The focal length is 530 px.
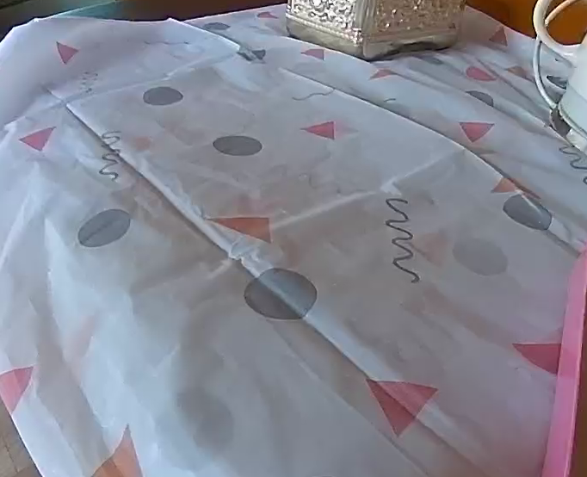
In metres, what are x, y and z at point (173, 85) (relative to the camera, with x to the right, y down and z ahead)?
(-0.100, -0.128, 0.416)

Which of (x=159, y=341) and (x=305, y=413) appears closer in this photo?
(x=305, y=413)

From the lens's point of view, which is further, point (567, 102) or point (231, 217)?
point (567, 102)

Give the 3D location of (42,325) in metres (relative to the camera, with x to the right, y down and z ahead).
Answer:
(-0.115, 0.033, 0.221)

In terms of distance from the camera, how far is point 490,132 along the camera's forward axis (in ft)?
1.262

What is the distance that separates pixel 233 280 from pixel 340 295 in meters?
0.047

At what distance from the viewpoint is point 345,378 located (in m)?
0.190

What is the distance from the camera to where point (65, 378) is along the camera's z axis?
0.201 m

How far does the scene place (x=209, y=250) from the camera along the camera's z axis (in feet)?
0.801

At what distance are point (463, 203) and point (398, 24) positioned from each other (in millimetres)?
287

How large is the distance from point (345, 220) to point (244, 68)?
23.8cm

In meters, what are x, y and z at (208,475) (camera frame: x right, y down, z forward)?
(-0.030, 0.076, 0.161)

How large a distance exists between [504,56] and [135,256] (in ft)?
1.641

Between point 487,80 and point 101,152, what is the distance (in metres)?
0.372

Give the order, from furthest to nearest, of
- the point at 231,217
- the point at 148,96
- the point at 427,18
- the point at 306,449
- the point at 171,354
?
the point at 427,18
the point at 148,96
the point at 231,217
the point at 171,354
the point at 306,449

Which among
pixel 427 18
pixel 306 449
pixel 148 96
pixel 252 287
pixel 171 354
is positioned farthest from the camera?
pixel 427 18

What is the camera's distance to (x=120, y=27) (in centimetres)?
51.6

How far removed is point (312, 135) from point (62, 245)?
179 mm

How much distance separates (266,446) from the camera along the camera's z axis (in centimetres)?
16.6

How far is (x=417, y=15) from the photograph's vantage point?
20.20 inches

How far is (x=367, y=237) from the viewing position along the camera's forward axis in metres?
0.264

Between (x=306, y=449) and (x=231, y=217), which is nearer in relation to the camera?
(x=306, y=449)

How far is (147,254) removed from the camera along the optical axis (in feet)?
0.787
